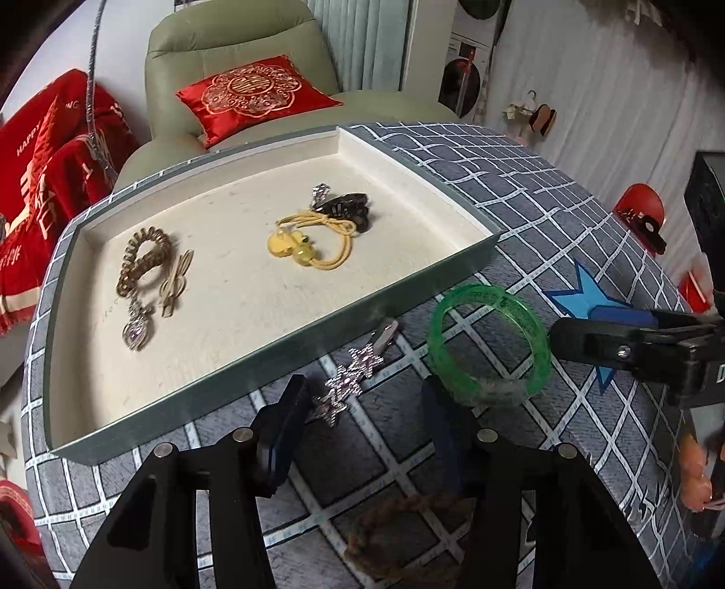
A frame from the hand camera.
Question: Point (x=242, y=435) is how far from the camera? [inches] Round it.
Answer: 3 inches.

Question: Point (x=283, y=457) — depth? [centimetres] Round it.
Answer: 7 centimetres.

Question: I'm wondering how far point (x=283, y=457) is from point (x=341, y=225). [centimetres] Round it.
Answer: 15 centimetres.

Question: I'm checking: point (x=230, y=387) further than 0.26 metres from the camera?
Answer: No.

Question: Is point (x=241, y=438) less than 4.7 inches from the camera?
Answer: Yes.

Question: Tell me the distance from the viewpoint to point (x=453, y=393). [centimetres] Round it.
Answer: 13 centimetres.

